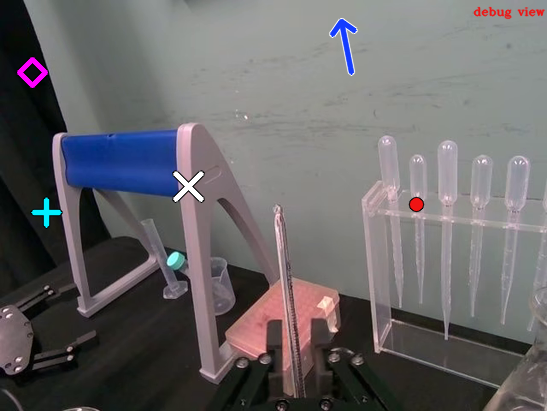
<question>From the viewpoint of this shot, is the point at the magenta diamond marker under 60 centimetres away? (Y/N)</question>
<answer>N.</answer>
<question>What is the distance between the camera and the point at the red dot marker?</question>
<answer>29.3 centimetres.</answer>
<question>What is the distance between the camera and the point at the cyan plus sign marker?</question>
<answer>80.2 centimetres.</answer>
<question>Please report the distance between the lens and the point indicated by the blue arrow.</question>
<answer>55.2 centimetres.</answer>
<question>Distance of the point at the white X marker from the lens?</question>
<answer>32.6 centimetres.</answer>
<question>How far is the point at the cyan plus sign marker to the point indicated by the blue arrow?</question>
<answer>77.4 centimetres.</answer>
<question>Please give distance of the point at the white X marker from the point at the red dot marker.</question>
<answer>20.9 centimetres.</answer>
